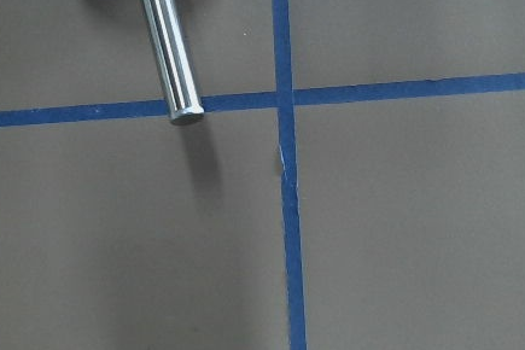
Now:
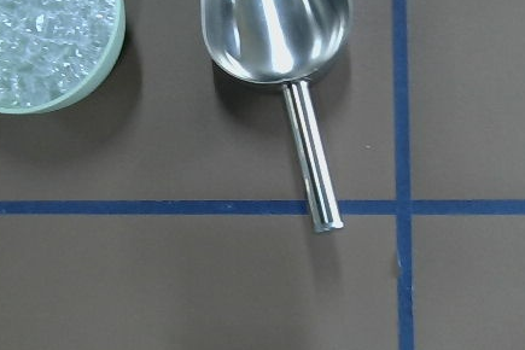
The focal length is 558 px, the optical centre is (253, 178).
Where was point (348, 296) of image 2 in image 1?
[229, 199]
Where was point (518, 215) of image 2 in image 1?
[407, 98]
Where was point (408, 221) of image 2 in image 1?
[290, 113]
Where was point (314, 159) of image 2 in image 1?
[170, 40]
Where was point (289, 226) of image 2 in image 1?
[163, 128]
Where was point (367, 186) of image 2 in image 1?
[245, 78]
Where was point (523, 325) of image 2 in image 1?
[415, 216]
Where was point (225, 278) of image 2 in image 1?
[96, 189]
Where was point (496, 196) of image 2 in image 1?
[383, 79]
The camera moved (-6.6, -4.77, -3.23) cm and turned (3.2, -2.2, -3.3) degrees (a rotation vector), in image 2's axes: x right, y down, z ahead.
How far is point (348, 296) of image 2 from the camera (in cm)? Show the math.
Match in image 1: (229, 199)
Lens distortion: small
With the camera's turn undone = (229, 199) rotated by (-3.2, 2.2, 3.3) degrees = (248, 229)
Disparity in x = 248 − 348 = -100 px
Pixels from centre = 248 − 253 = -5 px
Depth = (focal length × move right − pixels from centre × move ahead) ÷ disparity = (558 × (-6.6) − (-5) × (-3.23)) ÷ (-100) = (-3682.8 − 16.15) ÷ (-100) = -3698.95 ÷ (-100) = 37.0 cm
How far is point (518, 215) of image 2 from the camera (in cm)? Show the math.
Match in image 1: (407, 98)
Lens distortion: small
With the camera's turn undone = (407, 98) rotated by (-3.2, 2.2, 3.3) degrees = (433, 138)
Disparity in x = 433 − 518 = -85 px
Pixels from centre = 433 − 253 = 180 px
Depth = (focal length × move right − pixels from centre × move ahead) ÷ disparity = (558 × (-6.6) − 180 × (-3.23)) ÷ (-85) = (-3682.8 − (-581.4)) ÷ (-85) = -3101.4 ÷ (-85) = 36.5 cm
